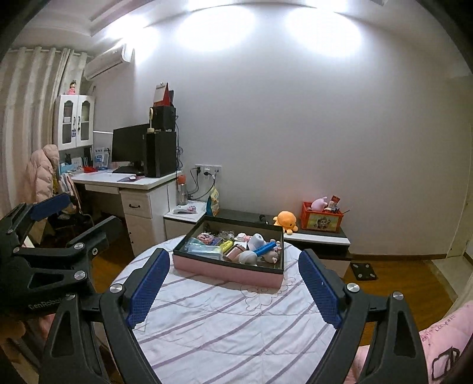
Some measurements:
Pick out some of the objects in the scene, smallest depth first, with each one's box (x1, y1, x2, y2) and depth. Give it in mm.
pink storage box: [173, 216, 284, 289], 384 mm
blue cylindrical object: [254, 242, 277, 256], 467 mm
white desk: [72, 170, 182, 256], 1177 mm
black speaker: [151, 106, 176, 131], 1228 mm
orange octopus plush toy: [273, 211, 298, 235], 1250 mm
red toy box: [300, 202, 344, 232], 1289 mm
black bathroom scale: [350, 262, 378, 281], 1295 mm
black speaker: [144, 131, 177, 177], 1309 mm
black computer monitor: [111, 124, 149, 173], 1466 mm

